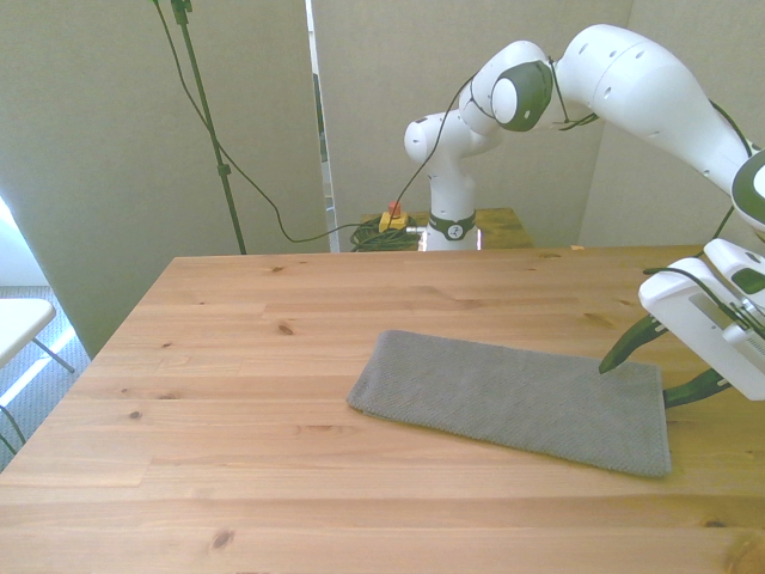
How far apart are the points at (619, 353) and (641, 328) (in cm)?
4.0
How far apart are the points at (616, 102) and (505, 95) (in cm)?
17.4
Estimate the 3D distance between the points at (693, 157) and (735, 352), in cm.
28.0
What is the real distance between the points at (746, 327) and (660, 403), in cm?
14.1
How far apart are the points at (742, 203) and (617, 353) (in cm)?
21.3
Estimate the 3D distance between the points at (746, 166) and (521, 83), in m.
0.333
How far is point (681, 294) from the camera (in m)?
0.509
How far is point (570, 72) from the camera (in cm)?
68.8
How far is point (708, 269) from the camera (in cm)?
48.6
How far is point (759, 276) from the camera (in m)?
0.466
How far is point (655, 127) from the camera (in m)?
0.621
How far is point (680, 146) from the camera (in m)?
0.637
